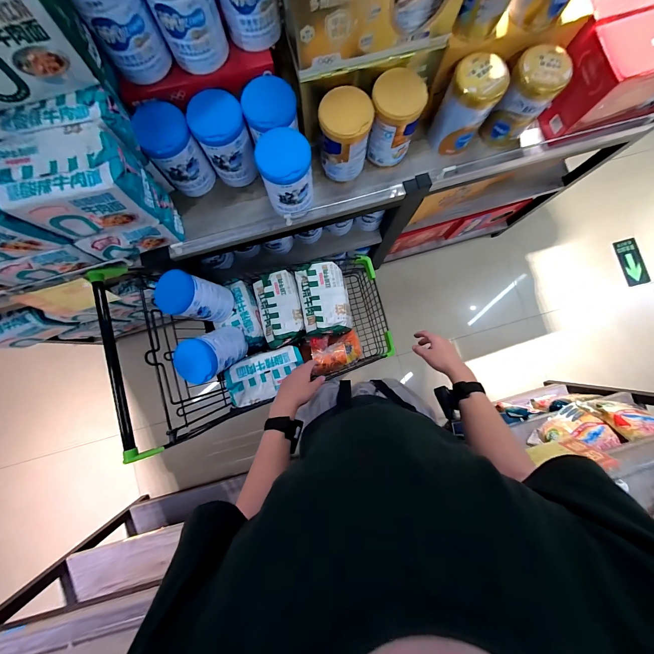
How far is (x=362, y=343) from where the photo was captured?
3.871 feet

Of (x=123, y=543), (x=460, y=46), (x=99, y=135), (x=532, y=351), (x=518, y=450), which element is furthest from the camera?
(x=532, y=351)

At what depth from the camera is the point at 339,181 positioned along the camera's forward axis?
83.2 centimetres

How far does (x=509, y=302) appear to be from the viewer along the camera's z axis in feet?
5.49

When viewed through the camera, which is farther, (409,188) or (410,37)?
(409,188)

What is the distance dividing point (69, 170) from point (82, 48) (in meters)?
0.21

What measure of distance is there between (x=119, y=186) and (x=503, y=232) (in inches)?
71.23

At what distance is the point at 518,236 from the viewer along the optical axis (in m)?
1.64

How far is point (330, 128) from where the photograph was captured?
0.66 m

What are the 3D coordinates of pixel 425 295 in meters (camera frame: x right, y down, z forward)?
(0.612, -0.199, 1.774)

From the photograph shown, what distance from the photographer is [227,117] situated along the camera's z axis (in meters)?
0.67

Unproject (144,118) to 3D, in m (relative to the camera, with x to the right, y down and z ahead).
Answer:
(-0.434, -0.497, 0.676)

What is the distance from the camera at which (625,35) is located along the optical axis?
25.15 inches

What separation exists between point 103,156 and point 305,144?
41.0cm

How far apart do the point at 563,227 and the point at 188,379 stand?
104.61 inches

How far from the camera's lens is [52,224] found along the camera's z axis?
610 mm

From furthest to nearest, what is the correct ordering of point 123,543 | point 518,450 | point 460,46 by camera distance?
point 123,543 → point 460,46 → point 518,450

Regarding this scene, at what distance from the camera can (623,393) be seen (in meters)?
1.15

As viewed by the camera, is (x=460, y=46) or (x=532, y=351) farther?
(x=532, y=351)

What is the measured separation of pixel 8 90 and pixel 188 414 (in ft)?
2.56

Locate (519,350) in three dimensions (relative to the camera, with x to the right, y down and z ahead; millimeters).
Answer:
(1156, 143, 1704)

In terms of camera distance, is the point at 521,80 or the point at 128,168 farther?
the point at 521,80

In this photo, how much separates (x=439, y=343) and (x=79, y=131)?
0.87 m
